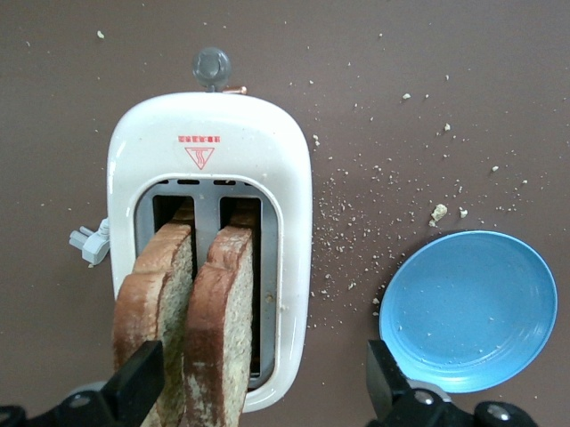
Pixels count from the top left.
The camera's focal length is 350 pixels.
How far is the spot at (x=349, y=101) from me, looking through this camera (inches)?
Approximately 13.7in.

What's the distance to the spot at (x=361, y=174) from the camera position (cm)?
Approximately 36.6cm.

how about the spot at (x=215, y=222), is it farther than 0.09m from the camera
Yes.

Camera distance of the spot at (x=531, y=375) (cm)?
Approximately 42.7cm.

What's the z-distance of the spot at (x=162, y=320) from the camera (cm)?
Approximately 16.3cm.

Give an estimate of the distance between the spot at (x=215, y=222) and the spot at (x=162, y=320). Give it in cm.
Approximately 7.0cm.

